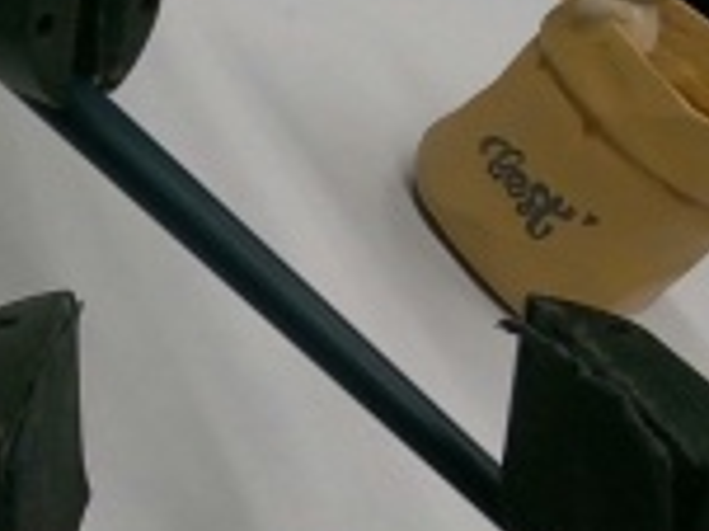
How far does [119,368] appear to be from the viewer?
207mm

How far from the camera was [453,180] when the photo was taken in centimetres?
30.2

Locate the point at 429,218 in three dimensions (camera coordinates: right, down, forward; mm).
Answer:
(22, -14, 318)

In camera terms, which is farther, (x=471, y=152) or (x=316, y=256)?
(x=471, y=152)

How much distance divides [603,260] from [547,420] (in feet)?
0.64

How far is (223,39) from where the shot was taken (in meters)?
0.33

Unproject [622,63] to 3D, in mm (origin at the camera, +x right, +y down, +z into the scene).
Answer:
(65, -49, 268)

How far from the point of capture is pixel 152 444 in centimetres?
19.9

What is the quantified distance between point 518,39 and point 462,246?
191mm

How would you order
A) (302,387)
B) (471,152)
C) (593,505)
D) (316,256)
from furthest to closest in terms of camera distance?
(471,152)
(316,256)
(302,387)
(593,505)

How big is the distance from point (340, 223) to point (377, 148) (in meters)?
0.05

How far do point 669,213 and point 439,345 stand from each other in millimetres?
67

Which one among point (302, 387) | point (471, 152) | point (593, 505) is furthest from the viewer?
point (471, 152)

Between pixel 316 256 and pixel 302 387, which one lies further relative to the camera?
pixel 316 256

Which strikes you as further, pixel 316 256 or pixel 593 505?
pixel 316 256

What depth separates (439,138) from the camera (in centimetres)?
30.9

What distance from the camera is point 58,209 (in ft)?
0.76

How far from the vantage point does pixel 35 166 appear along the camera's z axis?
0.777 ft

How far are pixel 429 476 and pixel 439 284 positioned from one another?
2.86 inches

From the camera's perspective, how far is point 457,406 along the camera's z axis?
260mm

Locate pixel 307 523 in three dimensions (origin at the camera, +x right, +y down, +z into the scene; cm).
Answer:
(-1.0, 5.3, 20.6)

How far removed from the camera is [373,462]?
23.0 cm

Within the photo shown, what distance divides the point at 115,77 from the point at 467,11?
1.150ft
